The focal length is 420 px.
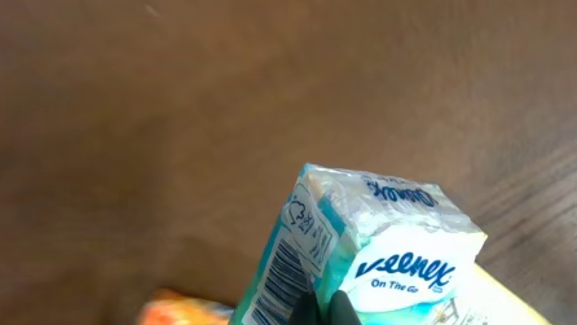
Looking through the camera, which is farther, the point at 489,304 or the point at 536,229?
the point at 536,229

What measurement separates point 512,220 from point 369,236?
0.636ft

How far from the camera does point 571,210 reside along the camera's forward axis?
240 mm

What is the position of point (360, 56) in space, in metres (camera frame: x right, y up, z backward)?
(0.043, 0.063, -0.248)

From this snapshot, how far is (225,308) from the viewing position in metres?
0.22

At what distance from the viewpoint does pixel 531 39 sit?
0.25 m

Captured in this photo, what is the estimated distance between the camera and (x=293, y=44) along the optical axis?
0.813 ft

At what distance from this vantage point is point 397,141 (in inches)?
9.56

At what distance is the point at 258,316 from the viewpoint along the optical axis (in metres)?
0.11

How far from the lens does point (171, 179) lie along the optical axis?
0.24 meters

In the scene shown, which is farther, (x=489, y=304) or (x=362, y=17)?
(x=362, y=17)

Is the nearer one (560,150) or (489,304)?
(489,304)

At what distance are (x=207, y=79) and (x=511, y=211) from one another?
19.5cm

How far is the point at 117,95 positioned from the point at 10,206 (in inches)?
3.16

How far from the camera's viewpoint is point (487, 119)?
245mm

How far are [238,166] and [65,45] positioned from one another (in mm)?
117

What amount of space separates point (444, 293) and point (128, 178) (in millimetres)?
184

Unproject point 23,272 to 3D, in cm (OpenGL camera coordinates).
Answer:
(-13.8, -5.8, -23.2)

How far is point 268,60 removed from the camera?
0.809 ft

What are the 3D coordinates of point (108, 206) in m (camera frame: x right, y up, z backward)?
(-0.097, -0.024, -0.236)
